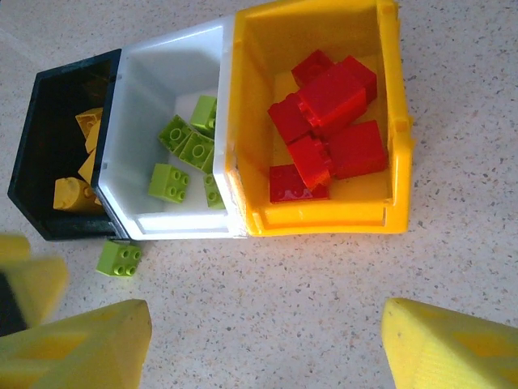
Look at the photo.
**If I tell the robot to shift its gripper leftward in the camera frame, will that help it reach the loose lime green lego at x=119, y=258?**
yes

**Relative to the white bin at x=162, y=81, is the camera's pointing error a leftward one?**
no

